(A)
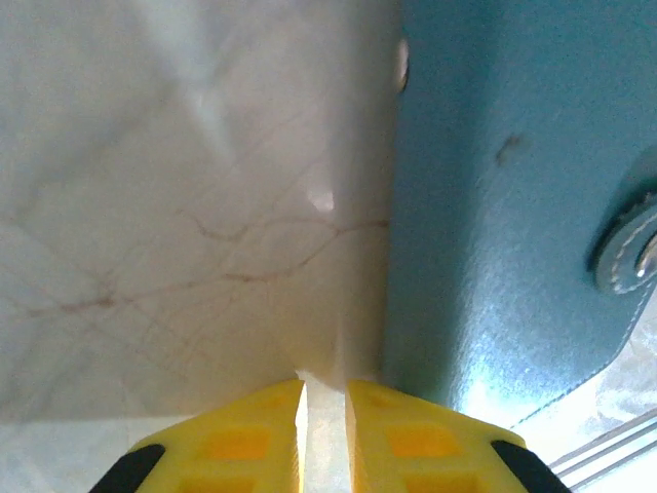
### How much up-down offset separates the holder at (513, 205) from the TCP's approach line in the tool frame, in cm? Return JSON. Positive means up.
{"up_cm": 5.2}

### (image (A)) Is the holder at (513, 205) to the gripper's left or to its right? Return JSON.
{"answer": "right"}

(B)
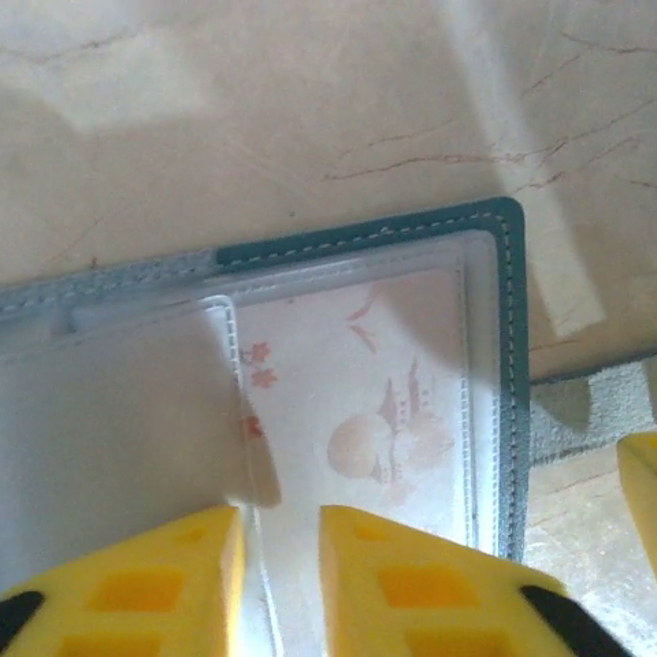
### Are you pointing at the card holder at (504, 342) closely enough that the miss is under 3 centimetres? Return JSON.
{"answer": false}

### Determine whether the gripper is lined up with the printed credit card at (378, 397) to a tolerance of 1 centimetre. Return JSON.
{"answer": false}

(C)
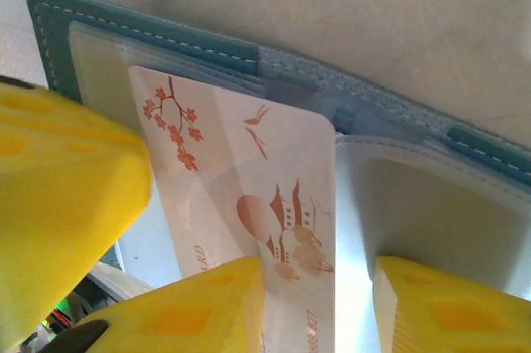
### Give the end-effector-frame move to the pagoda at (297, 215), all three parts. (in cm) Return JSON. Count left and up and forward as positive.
{"left_cm": 0.4, "up_cm": 1.9, "forward_cm": -0.1}

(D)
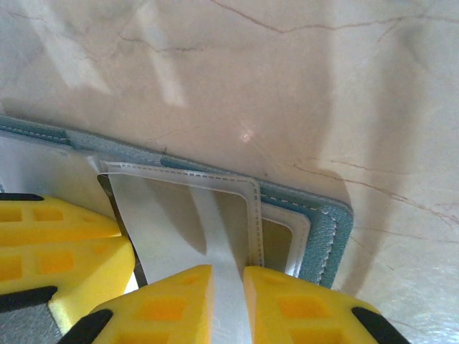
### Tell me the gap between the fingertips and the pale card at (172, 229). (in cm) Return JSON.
{"answer_cm": 2.6}

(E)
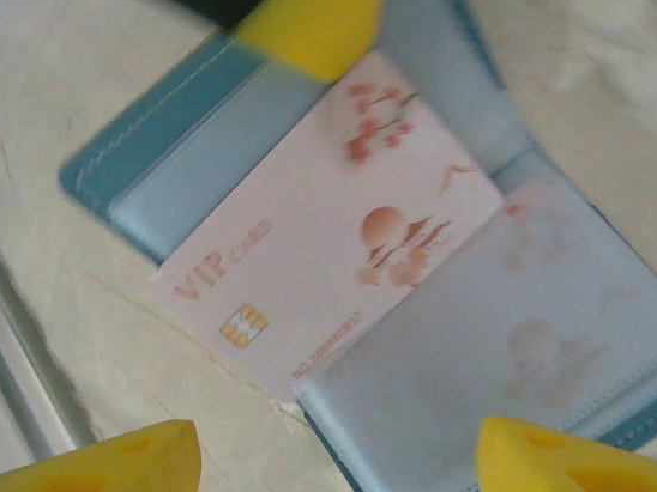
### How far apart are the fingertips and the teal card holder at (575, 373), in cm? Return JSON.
{"answer_cm": 7.0}

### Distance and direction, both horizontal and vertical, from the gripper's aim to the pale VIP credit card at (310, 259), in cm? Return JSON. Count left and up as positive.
{"left_cm": 0.6, "up_cm": 1.9}

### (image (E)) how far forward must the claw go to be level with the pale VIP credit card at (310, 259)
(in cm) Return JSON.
{"answer_cm": 4.5}

